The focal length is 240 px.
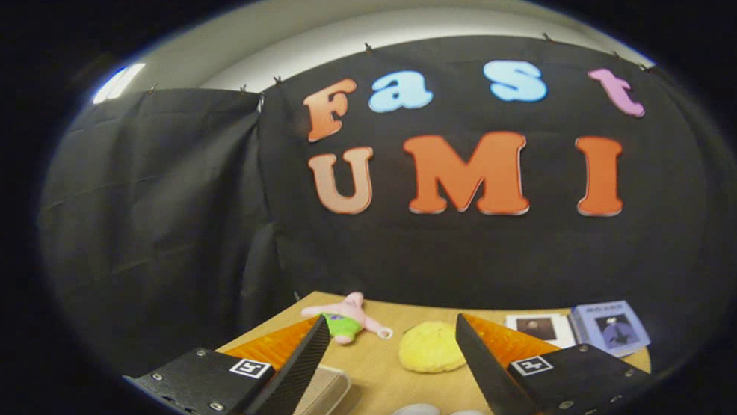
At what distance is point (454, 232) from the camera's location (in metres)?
0.67

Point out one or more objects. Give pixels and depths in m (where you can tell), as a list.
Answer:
- yellow fluffy plush (430, 348): 0.399 m
- beige storage box (319, 401)
- wooden table (375, 374): 0.426 m
- pink star-shaped plush toy (350, 318): 0.577 m

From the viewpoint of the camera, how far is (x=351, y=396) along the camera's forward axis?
0.36 m

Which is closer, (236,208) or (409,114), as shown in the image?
(409,114)

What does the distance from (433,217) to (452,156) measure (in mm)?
210

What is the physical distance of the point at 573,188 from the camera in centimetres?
47.3

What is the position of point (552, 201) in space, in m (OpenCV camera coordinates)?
(0.476, -0.034, 0.513)

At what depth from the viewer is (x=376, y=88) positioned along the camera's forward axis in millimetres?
692

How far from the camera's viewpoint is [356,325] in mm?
558

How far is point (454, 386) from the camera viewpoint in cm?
33.9

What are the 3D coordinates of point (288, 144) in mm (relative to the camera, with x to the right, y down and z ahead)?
(-321, -290, 912)

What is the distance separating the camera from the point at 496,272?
0.63 m

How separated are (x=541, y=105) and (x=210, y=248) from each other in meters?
1.26

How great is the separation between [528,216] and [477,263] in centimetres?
22.2

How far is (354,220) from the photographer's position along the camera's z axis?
831 mm

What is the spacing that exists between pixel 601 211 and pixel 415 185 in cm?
55.8

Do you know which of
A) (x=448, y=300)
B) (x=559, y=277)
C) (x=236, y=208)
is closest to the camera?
(x=559, y=277)

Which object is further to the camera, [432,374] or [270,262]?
[270,262]
